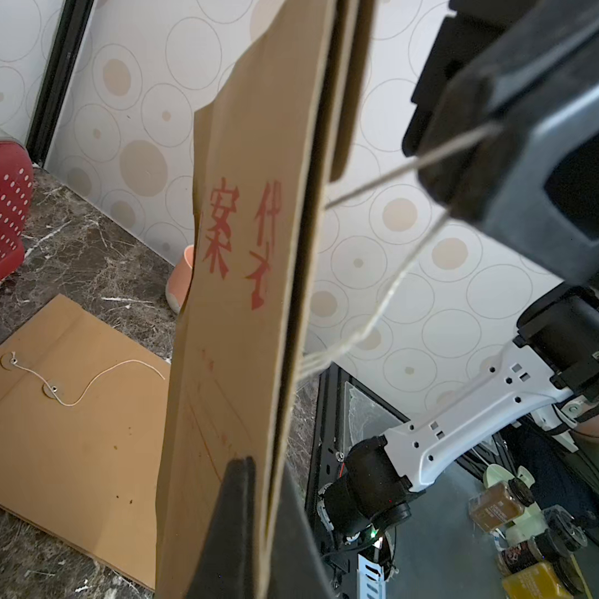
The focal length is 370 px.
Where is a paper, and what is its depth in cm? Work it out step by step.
Location: (62, 464)
Edge pixels: (21, 517), (122, 334)
Apparent span = sqrt((122 - 21)^2 + (517 - 334)^2) = 209 px
Actual span ≈ 23.1 cm
Depth = focal length * actual span / apparent span = 370 * 23.1 / 209 = 40.9 cm
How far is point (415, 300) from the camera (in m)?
0.71
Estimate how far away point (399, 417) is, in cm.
79.4
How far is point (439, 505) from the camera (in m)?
0.67
